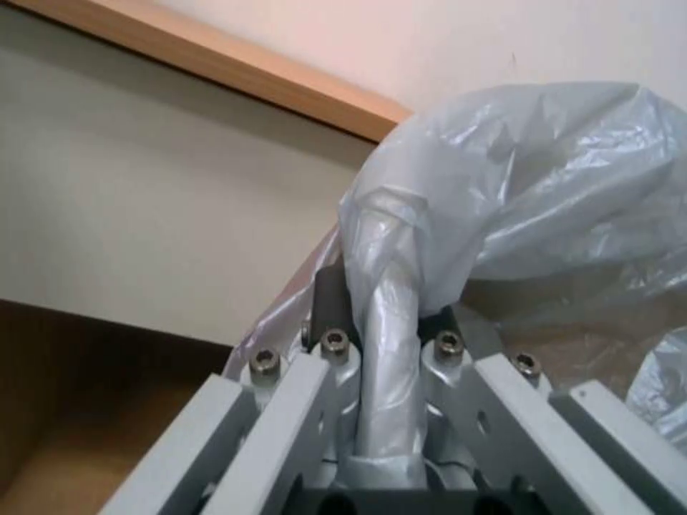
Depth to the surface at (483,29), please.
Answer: The camera is 50.6 centimeters from the surface at (483,29).
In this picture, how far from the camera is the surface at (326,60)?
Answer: Approximately 48.9 centimeters.
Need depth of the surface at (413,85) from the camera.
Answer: Looks like 51.3 centimeters.
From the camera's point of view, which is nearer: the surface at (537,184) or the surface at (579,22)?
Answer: Closer: the surface at (537,184)
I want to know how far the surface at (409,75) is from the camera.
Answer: The camera is 50.8 centimeters from the surface at (409,75).
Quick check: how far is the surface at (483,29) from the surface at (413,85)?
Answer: I get 11.9 centimeters.
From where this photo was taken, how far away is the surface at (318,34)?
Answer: About 48.0 centimeters from the camera.
